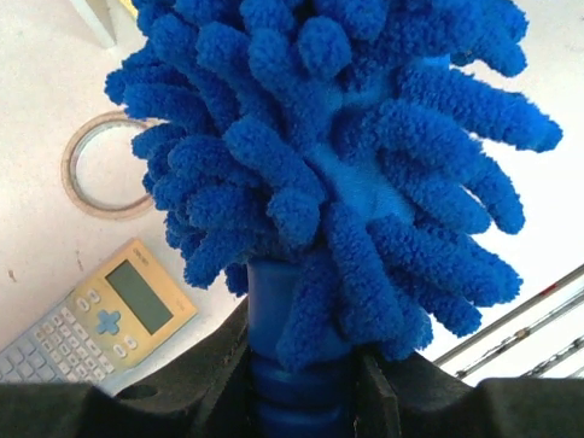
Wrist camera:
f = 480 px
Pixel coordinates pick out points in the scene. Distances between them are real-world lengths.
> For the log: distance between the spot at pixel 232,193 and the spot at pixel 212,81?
0.8 inches
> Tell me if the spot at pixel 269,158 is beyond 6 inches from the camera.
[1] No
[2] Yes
[1]
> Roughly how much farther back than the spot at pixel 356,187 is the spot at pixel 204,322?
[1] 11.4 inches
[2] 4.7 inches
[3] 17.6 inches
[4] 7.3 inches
[1]
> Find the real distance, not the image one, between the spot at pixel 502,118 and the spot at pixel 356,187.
1.1 inches
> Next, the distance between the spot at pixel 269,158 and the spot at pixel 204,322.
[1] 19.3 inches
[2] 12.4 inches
[2]
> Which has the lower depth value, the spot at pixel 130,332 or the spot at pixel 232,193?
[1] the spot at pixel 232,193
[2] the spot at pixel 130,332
[1]
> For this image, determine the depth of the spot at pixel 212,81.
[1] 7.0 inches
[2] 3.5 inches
[2]
